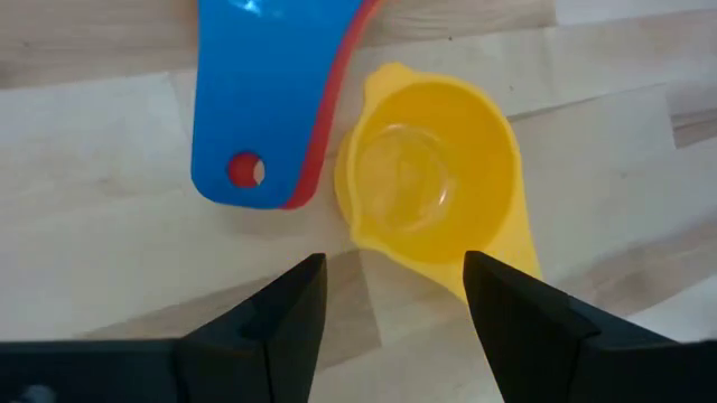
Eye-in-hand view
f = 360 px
in-plane offset from the gripper's centerline to the yellow cup: right 22 mm; up 4 mm
TCP to the yellow cup along tool axis: 62 mm
